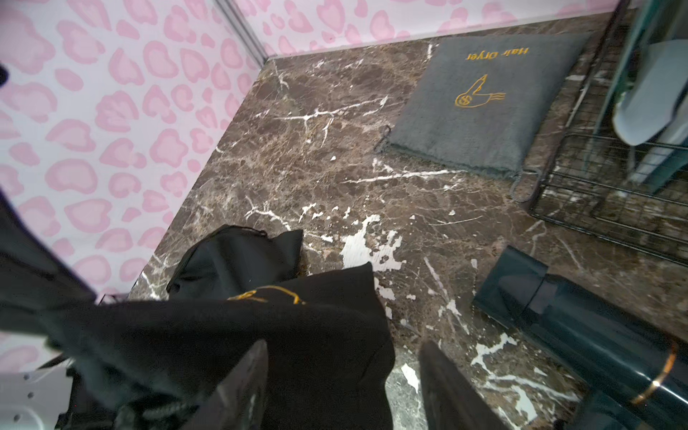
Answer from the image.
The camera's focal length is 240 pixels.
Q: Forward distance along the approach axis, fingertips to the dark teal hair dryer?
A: 0.083 m
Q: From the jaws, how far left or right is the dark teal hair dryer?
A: right by 0.185 m
